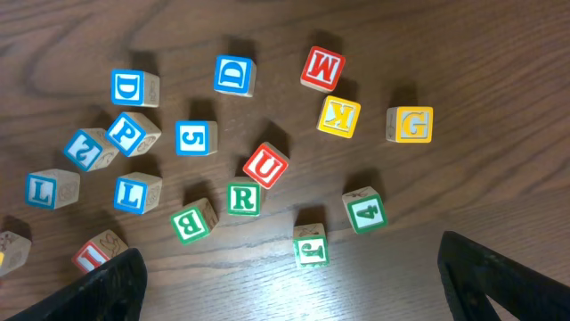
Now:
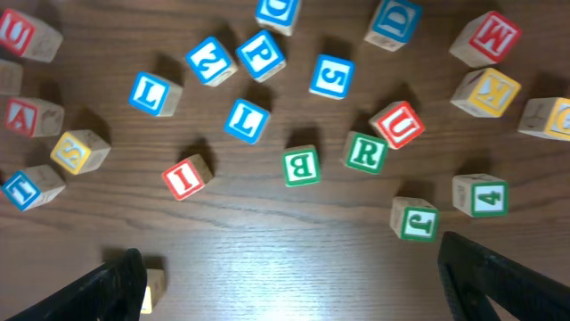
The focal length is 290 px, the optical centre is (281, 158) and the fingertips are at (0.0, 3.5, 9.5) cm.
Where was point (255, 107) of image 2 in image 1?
[135, 181]
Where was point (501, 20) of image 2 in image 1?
[323, 52]
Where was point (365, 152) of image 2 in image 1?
[241, 198]
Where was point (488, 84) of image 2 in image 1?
[331, 110]
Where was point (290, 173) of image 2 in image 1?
[182, 232]
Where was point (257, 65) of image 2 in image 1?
[126, 144]
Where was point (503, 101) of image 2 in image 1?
[350, 122]
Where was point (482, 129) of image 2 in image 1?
[354, 146]
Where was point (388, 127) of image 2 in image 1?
[255, 171]
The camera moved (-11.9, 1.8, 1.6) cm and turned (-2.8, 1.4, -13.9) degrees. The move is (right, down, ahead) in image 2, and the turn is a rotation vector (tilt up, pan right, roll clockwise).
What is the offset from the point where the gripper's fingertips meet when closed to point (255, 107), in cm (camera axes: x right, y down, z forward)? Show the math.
Match in image 1: (135, 181)
Lens distortion: small
Corrected for the turn = (135, 181) rotated by (2.8, -1.4, 13.9) degrees = (126, 130)
Parallax in x = 126 - 255 = -129 px
Pixels from centre = 126 - 281 = -155 px
Depth = (focal length * move right - pixels from centre * move ahead) / parallax = (290 * (-11.9) - (-155) * 1.6) / (-129) = (-3451 - (-248)) / (-129) = -3203 / (-129) = 24.8 cm
Right of the camera = (x - centre x) * depth / focal length = (255 - 281) * 24.8 / 290 = -2.2 cm
Down from the camera = (y - centre y) * depth / focal length = (107 - 158) * 24.8 / 290 = -4.4 cm
From the fingertips = (right, down, depth) - fingertips = (-2.2, -4.4, 24.8) - (0.0, 3.5, 9.5) = (-2.2, -7.9, 15.3) cm
Between the fingers? no
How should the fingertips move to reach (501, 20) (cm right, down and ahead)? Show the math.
Match in image 1: (323, 52)
Lens distortion: small
Corrected for the turn = (323, 52) rotated by (2.8, -1.4, 13.9) degrees = (343, 49)
Parallax in x = 343 - 501 = -158 px
Pixels from centre = 343 - 281 = 62 px
Depth = (focal length * move right - pixels from centre * move ahead) / parallax = (290 * (-11.9) - 62 * 1.6) / (-158) = (-3451 - 99.2) / (-158) = -3550.2 / (-158) = 22.5 cm
Right of the camera: about 17.3 cm
Down from the camera: about -10.9 cm
From the fingertips = (right, down, depth) - fingertips = (17.3, -10.9, 22.5) - (0.0, 3.5, 9.5) = (17.3, -14.4, 13.0) cm
Between the fingers? no
